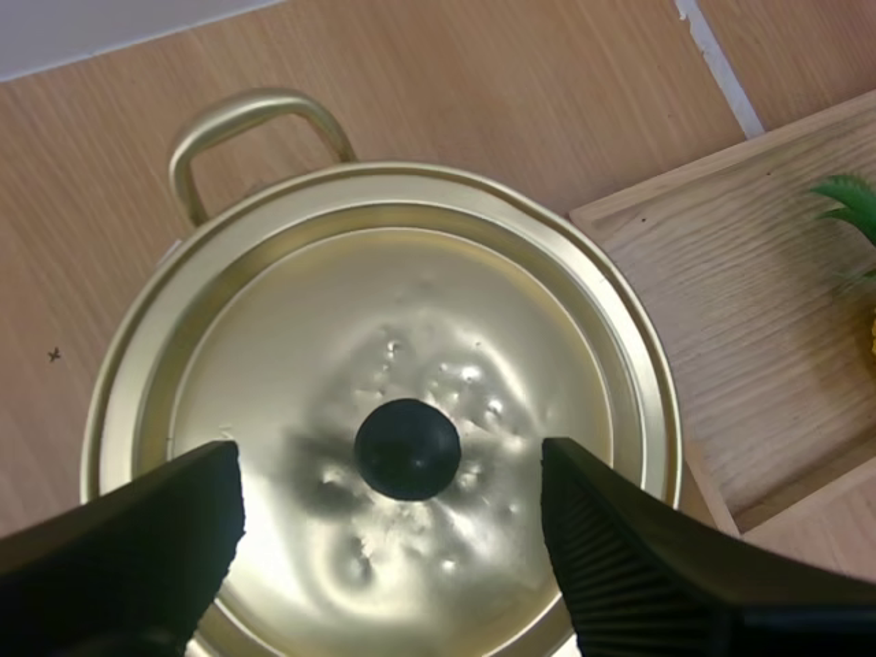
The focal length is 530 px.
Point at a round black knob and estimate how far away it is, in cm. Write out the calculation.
Position in the image: (407, 446)
Edge pixels: (361, 424), (454, 477)
Size in pixels = √((454 − 361)² + (477 − 424)²) = 107 px
Actual size ≈ 2.9 cm
Distance from the camera = focal length × actual size ÷ size in pixels = 530 × 2.9 ÷ 107 = 14.4 cm
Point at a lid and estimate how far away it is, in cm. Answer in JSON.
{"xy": [412, 315], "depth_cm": 16.3}
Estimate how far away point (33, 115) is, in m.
0.223
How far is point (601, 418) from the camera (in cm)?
16.9
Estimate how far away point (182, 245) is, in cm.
15.4
